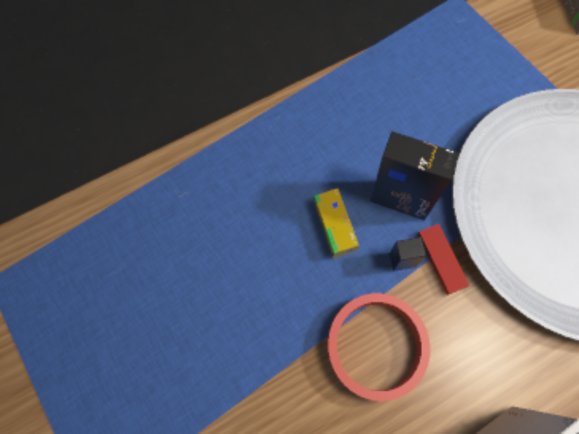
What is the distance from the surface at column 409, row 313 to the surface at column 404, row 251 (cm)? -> 5.9 centimetres
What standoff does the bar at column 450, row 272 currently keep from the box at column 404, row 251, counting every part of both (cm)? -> 1.2 centimetres
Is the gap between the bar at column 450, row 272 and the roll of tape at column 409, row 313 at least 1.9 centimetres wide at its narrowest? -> yes
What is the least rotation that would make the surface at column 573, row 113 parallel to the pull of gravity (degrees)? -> 62°
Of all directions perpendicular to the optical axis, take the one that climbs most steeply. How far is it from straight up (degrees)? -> 72°
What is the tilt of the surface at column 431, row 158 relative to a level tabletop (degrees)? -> 0°
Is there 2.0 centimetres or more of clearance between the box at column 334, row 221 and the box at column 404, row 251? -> yes
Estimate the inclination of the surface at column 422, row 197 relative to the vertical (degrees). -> 0°
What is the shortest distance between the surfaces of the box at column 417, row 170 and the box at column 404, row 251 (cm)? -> 3.4 centimetres
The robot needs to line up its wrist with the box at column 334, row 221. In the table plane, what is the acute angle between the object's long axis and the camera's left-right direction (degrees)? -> 73°
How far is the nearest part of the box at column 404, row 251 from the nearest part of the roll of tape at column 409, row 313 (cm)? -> 2.8 centimetres
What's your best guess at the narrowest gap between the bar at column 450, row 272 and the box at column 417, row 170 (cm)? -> 1.0 centimetres
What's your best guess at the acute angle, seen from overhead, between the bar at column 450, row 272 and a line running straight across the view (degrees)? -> 70°
